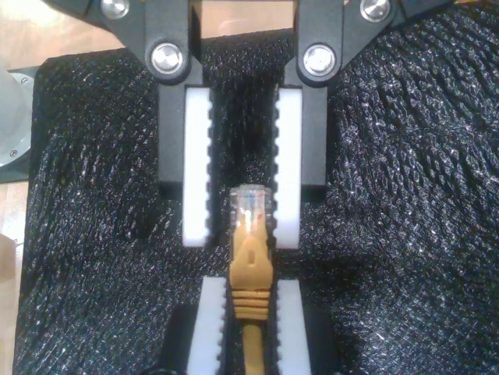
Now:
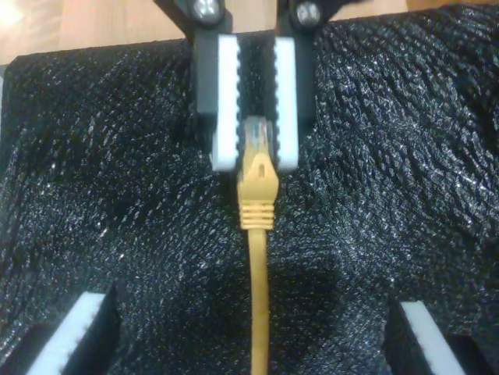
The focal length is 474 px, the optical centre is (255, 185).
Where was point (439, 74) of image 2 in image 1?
[494, 71]
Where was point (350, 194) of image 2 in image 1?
[395, 204]
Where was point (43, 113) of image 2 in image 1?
[73, 118]
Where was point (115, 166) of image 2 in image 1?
[145, 172]
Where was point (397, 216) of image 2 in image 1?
[448, 228]
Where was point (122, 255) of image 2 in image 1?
[152, 267]
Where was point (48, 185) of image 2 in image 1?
[78, 193]
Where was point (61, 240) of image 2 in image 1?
[92, 250]
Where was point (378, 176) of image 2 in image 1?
[427, 183]
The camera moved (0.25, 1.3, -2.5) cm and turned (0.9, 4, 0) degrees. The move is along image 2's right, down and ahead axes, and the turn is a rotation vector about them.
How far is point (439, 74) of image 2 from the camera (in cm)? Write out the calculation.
In image 1: (494, 71)
Lens distortion: small
With the camera's turn undone = (494, 71) rotated by (-0.9, -4, 0) degrees = (453, 82)
Disparity in x = 453 - 439 = 14 px
Pixels from centre = 453 - 255 = 198 px
Depth = (focal length * move right - pixels from centre * move ahead) / disparity = (474 * 0.25 - 198 * (-2.5)) / 14 = (118.5 - (-495)) / 14 = 613.5 / 14 = 43.8 cm
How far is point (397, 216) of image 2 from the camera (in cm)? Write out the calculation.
In image 1: (448, 228)
Lens distortion: small
With the camera's turn undone = (448, 228) rotated by (-0.9, -4, 0) degrees = (411, 234)
Disparity in y = 234 - 216 = 18 px
Pixels from centre = 234 - 185 = 49 px
Depth = (focal length * move down - pixels from centre * move ahead) / disparity = (474 * 1.3 - 49 * (-2.5)) / 18 = (616.2 - (-122.5)) / 18 = 738.7 / 18 = 41.0 cm
